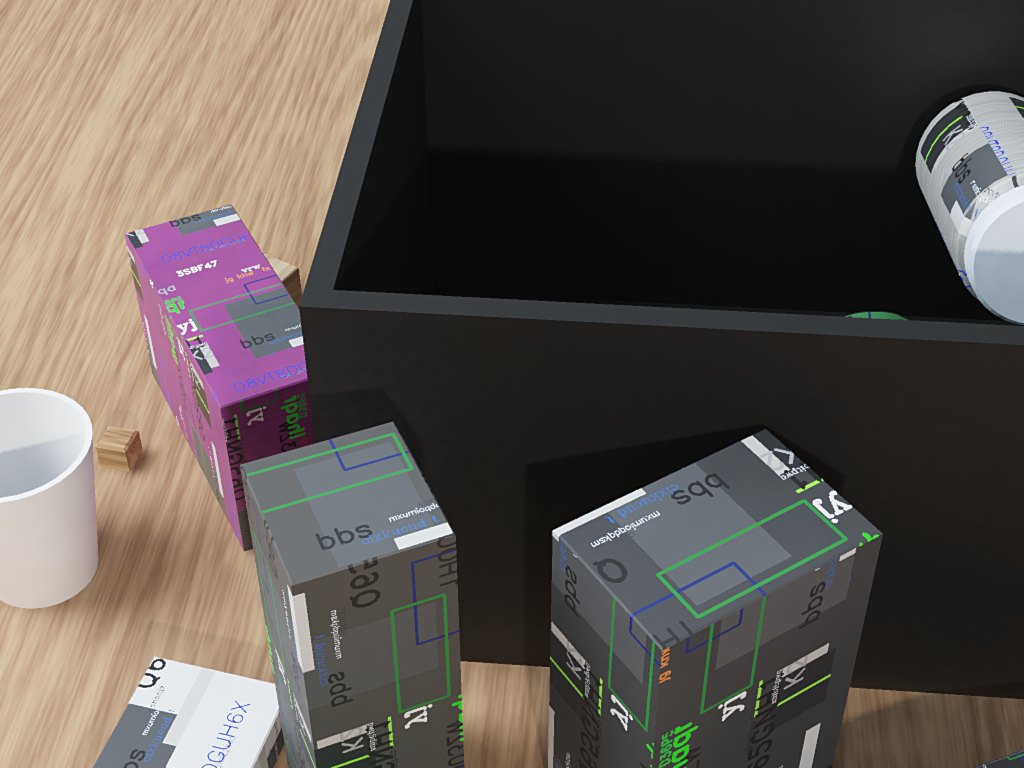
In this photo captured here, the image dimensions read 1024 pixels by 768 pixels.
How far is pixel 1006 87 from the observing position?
882 millimetres

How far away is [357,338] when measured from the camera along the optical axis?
66.2cm

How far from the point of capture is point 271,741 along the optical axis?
738mm

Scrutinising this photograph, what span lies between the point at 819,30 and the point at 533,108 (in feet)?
0.540

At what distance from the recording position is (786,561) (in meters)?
0.612

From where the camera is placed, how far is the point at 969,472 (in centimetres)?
68.2

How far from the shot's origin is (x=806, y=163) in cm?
92.6

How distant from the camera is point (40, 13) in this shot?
1.286 metres

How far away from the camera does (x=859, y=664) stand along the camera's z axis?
30.33 inches

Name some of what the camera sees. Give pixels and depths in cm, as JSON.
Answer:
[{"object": "block", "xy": [119, 448], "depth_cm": 88.4}]

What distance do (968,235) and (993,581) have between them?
0.540 feet

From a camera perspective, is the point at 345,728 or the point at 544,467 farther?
the point at 544,467

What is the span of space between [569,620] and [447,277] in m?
0.398

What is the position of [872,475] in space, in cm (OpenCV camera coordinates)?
(15.4, 3.9, 68.8)

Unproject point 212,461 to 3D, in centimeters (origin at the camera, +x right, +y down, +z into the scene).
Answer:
(-15.8, 4.1, 85.2)

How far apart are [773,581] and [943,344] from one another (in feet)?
0.394

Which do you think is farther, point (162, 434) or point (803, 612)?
point (162, 434)

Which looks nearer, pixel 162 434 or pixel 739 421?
pixel 739 421
